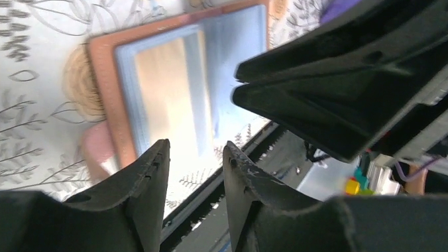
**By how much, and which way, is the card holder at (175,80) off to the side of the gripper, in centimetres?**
Left 1.2 cm

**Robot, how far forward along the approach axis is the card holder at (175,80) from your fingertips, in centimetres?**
About 4.1 cm

